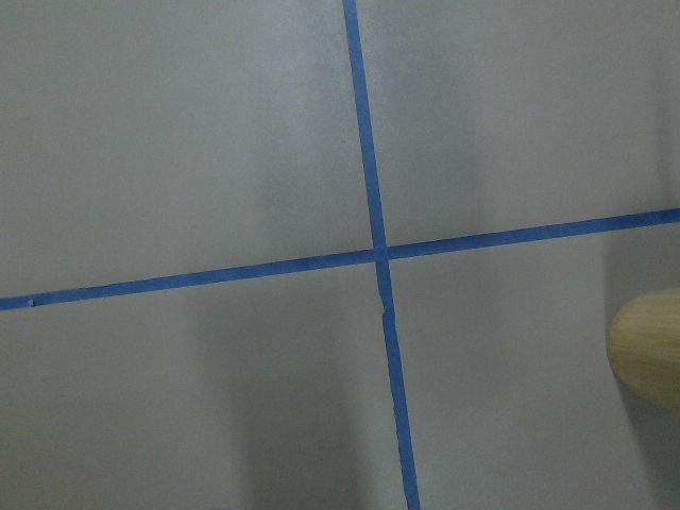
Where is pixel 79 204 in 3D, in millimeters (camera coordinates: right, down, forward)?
(-217, -40, 406)

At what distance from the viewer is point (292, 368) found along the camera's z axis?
1.236 ft

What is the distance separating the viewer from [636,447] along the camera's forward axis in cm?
34.7

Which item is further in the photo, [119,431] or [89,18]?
[89,18]

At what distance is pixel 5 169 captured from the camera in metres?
0.416

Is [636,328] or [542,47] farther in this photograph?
[542,47]

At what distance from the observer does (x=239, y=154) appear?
0.395 meters

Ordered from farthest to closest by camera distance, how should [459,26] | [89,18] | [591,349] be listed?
[89,18], [459,26], [591,349]

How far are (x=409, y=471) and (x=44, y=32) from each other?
47.2 cm

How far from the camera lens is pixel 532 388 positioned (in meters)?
0.357

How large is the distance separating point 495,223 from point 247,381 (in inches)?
8.86

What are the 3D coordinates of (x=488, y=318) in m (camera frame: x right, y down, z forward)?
(0.109, 0.048, 0.365)

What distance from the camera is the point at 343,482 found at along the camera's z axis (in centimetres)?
36.6

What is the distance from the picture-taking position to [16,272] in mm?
407

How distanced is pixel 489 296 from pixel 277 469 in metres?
0.205

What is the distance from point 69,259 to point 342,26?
29.3 cm

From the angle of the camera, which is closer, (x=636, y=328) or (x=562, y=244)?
(x=636, y=328)

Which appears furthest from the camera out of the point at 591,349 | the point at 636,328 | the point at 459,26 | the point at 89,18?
the point at 89,18

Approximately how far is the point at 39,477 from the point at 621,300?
0.468 metres

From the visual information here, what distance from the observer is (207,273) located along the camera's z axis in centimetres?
39.0

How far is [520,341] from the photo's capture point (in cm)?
36.1

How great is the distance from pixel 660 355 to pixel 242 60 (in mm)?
362

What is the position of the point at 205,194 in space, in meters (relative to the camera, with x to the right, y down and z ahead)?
(-0.109, -0.047, 0.395)
